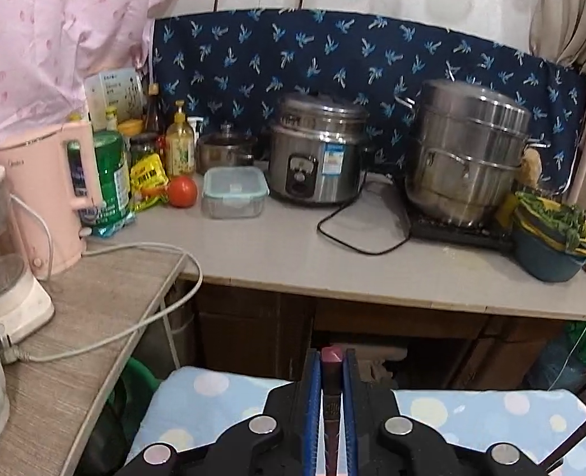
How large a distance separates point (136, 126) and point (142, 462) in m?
1.012

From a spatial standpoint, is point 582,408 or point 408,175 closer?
point 582,408

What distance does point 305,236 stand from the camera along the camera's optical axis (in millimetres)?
734

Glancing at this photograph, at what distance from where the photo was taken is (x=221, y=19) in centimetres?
89.7

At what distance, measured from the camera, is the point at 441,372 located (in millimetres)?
925

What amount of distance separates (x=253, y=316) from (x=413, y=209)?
0.460 meters

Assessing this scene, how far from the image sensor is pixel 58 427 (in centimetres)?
27.6

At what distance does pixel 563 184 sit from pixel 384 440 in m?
1.176

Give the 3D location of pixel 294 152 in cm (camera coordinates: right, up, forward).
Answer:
(0.2, 19.9, 78.8)

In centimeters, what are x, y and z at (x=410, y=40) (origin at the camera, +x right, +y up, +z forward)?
(32.7, 59.6, 85.6)

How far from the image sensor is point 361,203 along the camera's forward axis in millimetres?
914

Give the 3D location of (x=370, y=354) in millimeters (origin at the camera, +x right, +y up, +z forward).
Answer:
(255, -389, 1089)

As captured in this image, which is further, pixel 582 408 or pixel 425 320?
pixel 425 320

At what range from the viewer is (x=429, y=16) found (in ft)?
2.954

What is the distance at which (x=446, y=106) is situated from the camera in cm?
65.3

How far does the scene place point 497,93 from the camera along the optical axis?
2.038ft

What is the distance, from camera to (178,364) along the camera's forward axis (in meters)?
0.721

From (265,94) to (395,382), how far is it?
3.608 ft

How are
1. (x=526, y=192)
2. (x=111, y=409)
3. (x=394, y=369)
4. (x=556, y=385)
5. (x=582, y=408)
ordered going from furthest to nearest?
(x=394, y=369) > (x=556, y=385) > (x=526, y=192) > (x=111, y=409) > (x=582, y=408)

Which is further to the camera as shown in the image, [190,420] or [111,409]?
[111,409]

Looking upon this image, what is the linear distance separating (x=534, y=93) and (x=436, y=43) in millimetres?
365

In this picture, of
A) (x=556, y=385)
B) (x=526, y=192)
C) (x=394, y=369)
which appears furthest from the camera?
(x=394, y=369)

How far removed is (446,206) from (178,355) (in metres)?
0.728
